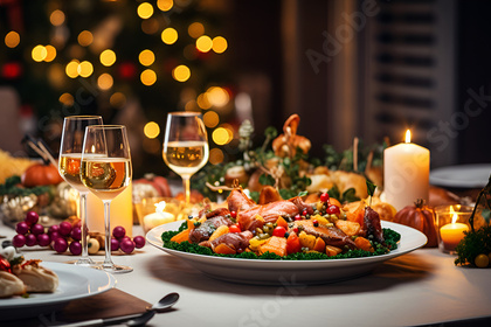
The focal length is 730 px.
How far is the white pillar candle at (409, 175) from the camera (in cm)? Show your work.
Edges: (407, 128), (405, 207)
Real size ≈ 18.7 cm
Apparent size = √((407 − 405)² + (207 − 128)²) = 79 px
Depth = focal length × real size / apparent size = 730 × 18.7 / 79 = 172.8 cm
